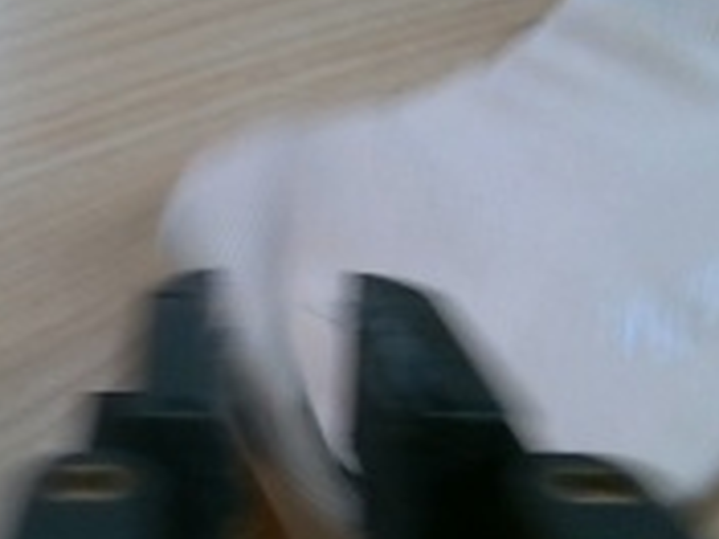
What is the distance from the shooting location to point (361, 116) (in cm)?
17.3

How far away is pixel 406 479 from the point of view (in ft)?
0.264

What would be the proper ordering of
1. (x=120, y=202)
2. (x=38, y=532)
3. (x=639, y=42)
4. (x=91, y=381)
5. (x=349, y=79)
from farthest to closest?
1. (x=639, y=42)
2. (x=349, y=79)
3. (x=120, y=202)
4. (x=91, y=381)
5. (x=38, y=532)

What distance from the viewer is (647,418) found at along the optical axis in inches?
5.26

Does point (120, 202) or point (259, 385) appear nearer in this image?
point (259, 385)

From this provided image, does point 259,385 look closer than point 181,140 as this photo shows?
Yes

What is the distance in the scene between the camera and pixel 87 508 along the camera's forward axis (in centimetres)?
6.5

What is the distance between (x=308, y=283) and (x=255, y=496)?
0.038 m

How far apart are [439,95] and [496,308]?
0.189ft

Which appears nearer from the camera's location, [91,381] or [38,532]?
[38,532]

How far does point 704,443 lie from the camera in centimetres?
13.4

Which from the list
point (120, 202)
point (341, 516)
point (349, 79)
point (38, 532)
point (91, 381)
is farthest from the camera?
point (349, 79)

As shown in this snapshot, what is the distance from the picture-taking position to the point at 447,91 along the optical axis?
184 millimetres

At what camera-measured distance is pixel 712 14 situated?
216 mm

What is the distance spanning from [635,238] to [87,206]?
0.095m

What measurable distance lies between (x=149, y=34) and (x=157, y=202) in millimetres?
45

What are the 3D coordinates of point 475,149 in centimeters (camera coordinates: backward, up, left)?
(-17.3, 2.2, -2.1)

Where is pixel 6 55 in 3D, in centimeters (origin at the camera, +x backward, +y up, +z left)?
(-15.8, 4.0, 6.5)

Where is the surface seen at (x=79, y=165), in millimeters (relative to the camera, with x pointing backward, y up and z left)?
(-146, 18, 48)

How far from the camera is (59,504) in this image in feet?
0.214

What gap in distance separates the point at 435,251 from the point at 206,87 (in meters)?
0.055

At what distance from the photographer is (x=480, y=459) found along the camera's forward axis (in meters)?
0.080

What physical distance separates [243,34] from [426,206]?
5.6cm
